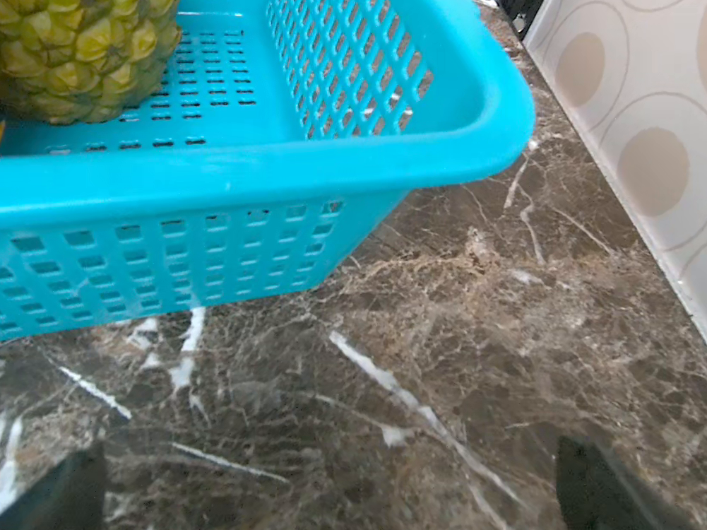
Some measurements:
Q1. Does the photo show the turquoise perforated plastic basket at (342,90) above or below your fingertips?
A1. above

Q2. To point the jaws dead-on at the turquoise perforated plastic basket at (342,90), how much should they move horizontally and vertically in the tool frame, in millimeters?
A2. 3 mm right, 36 mm up

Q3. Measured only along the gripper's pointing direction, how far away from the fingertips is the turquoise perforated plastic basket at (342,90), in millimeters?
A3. 142 mm

